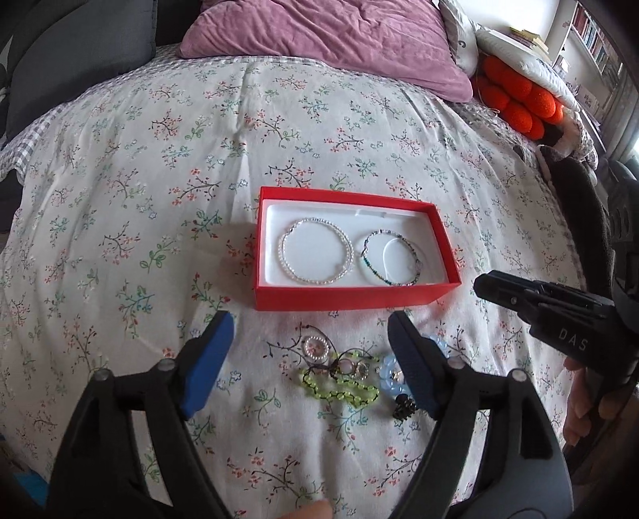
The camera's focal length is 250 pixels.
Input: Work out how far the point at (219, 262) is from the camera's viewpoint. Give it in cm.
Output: 21.4 centimeters.
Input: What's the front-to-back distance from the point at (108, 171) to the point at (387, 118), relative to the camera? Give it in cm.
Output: Something like 10.7 centimeters.
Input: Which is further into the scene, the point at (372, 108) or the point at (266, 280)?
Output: The point at (372, 108) lies farther out.
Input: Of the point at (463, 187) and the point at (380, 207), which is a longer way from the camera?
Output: Looks like the point at (463, 187).
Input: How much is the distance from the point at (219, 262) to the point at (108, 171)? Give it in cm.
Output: Looks like 23.9 centimeters.
